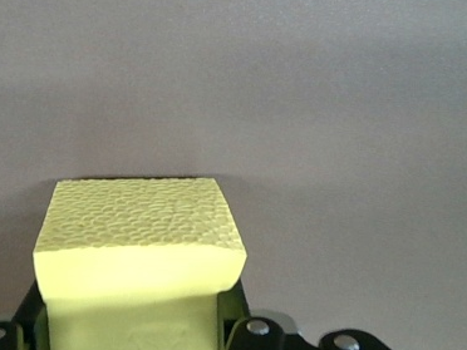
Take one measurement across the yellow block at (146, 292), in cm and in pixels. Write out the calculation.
True size ≈ 4.6 cm
Edges: (42, 292), (216, 292)
Size in the image = 216 - 42 = 174 px
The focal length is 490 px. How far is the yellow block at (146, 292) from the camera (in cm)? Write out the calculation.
Depth = focal length × true size / size in the image = 490 × 4.6 / 174 = 13.0 cm
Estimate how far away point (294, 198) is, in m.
0.203
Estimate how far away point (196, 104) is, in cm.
19.2
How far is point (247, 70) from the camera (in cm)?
19.2
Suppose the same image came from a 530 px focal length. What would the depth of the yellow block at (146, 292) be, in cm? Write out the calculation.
Depth = focal length × true size / size in the image = 530 × 4.6 / 174 = 14.0 cm
